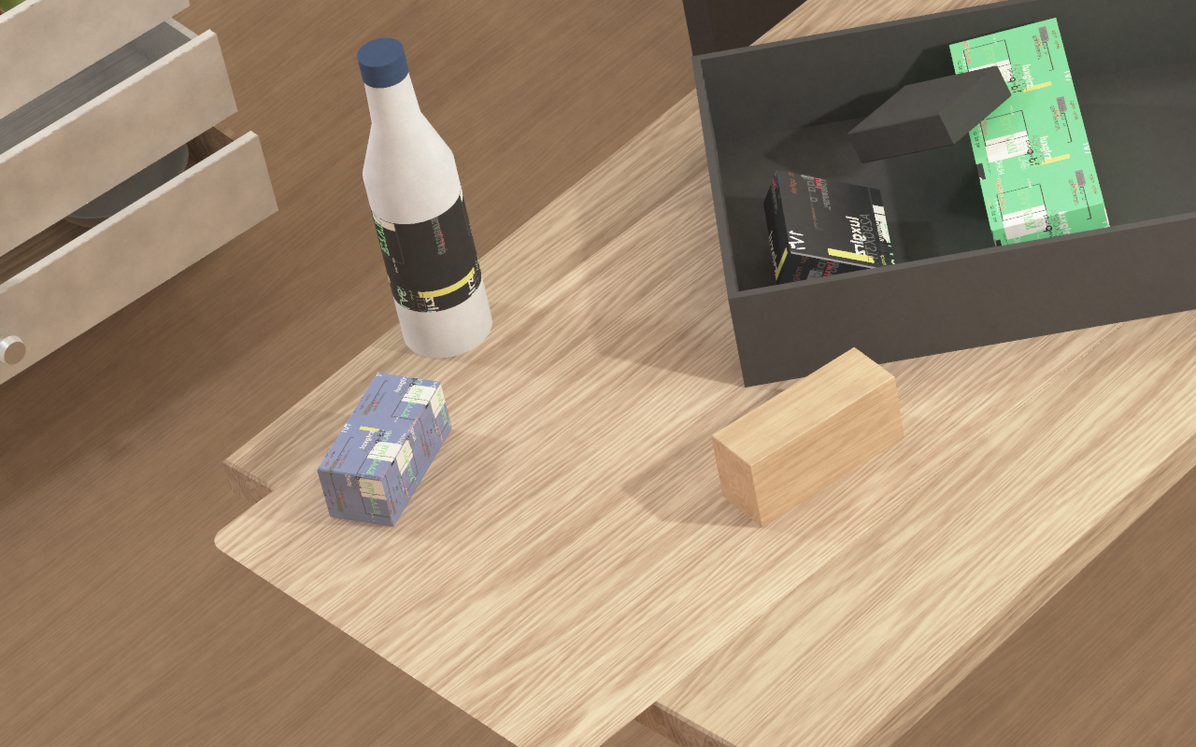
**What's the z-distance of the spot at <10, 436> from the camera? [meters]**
The depth of the spot at <10, 436> is 4.33 meters.

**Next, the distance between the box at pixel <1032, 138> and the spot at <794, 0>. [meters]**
The segment joining the box at pixel <1032, 138> and the spot at <794, 0> has a length of 1.66 meters.

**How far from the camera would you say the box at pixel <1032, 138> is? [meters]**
The distance between the camera and the box at pixel <1032, 138> comes out to 2.90 meters.

